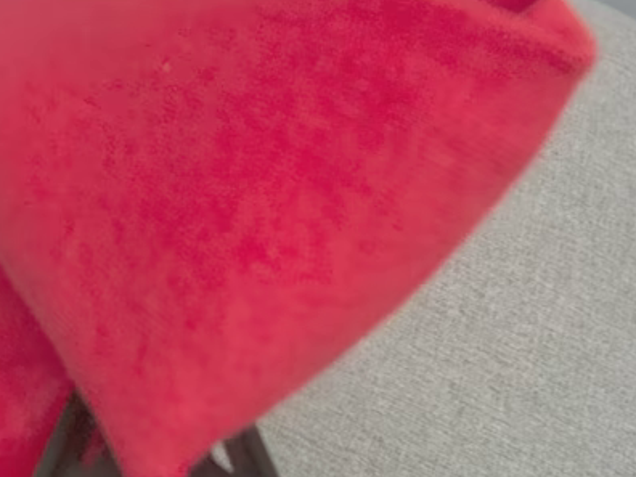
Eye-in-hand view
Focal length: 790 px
**What's the range from the camera to the spot at (542,358)?**
about 11.7 in

**What's the range from the camera to the spot at (635,37)?**
about 16.4 in

**What's the range from the camera to the spot at (588,280)?**
about 12.6 in

**What's the range from the camera to the spot at (386,431)?**
about 10.2 in

**What's the range from the camera to the spot at (627,95)?**
about 15.0 in

**What's the range from the camera to the spot at (617,174)?**
about 13.9 in

**Give me the depth of the spot at (357,391).**
about 10.2 in

**need distance the spot at (617,174) to the spot at (386,431)**
about 6.3 in

